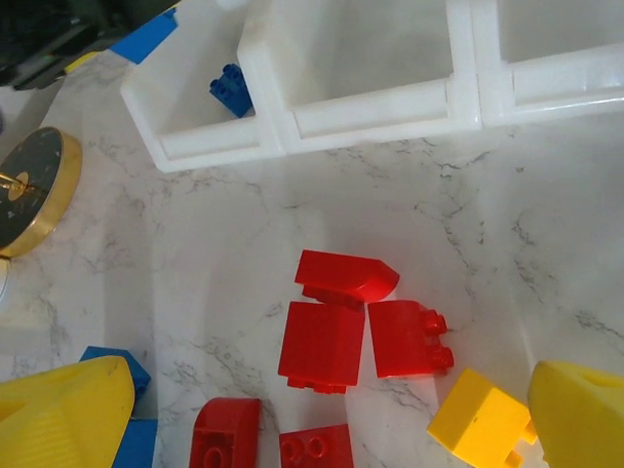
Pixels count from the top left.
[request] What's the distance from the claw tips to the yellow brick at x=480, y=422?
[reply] 9.9 centimeters
